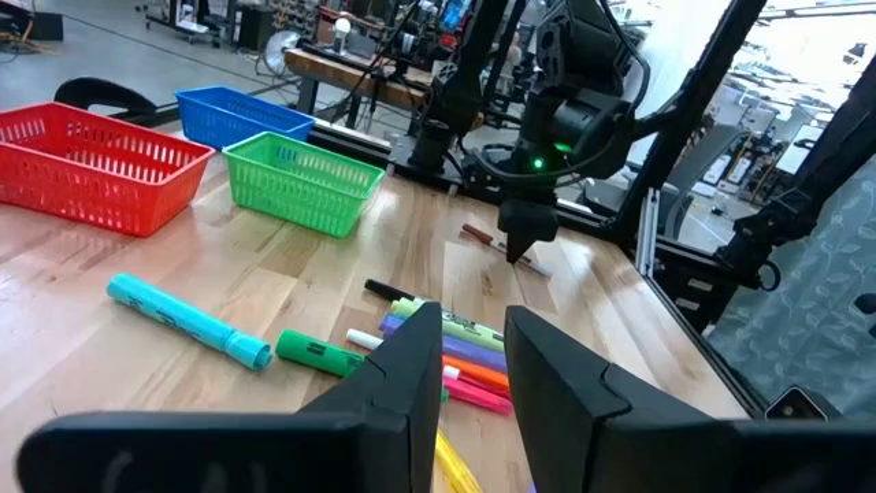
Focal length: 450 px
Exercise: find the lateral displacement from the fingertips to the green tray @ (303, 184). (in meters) Roughly 0.153 meters left for the green tray @ (303, 184).
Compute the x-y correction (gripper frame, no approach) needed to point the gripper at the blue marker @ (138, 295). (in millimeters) The in-plane displacement from the gripper axis to the blue marker @ (138, 295) amounts to 218 millimeters left and 75 millimeters down.
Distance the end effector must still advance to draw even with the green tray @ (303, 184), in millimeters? 354 millimeters along the approach axis.
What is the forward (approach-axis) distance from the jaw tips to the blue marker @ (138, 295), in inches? Close to 6.9 inches.
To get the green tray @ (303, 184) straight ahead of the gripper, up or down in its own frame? For pointing at the green tray @ (303, 184), the required vertical shift in the tool frame is down.
